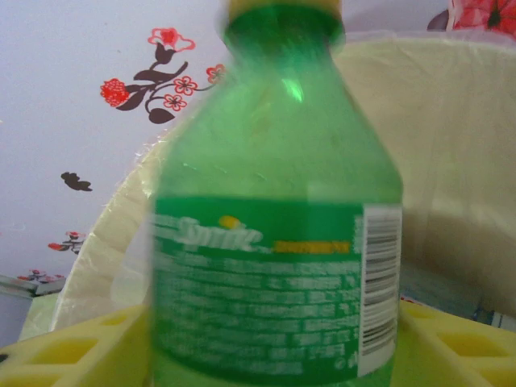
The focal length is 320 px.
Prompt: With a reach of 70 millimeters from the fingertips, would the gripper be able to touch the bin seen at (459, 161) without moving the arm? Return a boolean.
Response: false

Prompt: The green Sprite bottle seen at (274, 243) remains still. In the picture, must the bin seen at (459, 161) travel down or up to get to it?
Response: down

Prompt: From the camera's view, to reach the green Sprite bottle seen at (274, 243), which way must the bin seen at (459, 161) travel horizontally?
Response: left

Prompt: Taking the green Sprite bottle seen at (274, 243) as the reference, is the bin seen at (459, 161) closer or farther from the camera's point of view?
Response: farther

